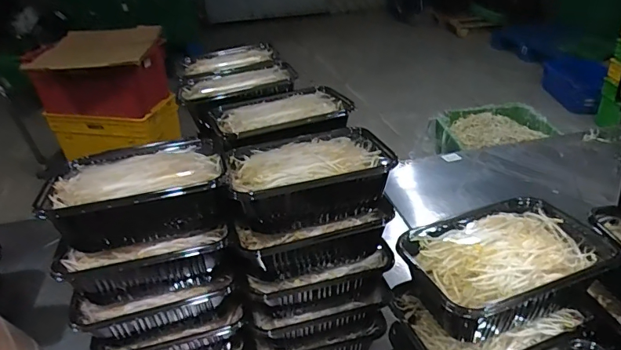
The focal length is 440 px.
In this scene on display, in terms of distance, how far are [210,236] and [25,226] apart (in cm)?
59.1

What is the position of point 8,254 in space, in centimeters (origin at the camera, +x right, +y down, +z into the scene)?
(-56.3, 14.8, 81.3)

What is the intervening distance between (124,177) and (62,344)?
37.6cm

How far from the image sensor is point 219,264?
1.627 feet

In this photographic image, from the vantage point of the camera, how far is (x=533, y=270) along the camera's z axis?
38.8cm

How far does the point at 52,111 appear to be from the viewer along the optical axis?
243.4 centimetres

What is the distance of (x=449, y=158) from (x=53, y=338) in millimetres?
894

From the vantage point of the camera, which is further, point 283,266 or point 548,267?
point 283,266

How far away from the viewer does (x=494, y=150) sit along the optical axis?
1103 mm

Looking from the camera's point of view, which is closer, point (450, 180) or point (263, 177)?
point (263, 177)

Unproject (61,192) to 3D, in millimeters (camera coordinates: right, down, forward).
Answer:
(-258, 18, 452)

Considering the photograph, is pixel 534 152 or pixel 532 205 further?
pixel 534 152

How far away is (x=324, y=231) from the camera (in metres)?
0.478

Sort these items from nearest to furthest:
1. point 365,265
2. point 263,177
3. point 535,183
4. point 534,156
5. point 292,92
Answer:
point 263,177
point 365,265
point 292,92
point 535,183
point 534,156

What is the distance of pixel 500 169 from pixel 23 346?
3.114 ft

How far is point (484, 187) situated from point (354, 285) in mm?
543

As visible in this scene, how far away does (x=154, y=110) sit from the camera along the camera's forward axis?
2.433 metres

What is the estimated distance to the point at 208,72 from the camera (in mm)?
753

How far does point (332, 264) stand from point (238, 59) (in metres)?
0.449

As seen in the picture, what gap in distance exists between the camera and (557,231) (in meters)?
0.445

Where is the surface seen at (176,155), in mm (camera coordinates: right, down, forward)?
(-150, -21, 488)

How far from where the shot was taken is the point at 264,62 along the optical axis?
77.2 centimetres

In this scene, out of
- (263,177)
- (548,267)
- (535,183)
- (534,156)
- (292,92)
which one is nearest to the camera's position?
(548,267)
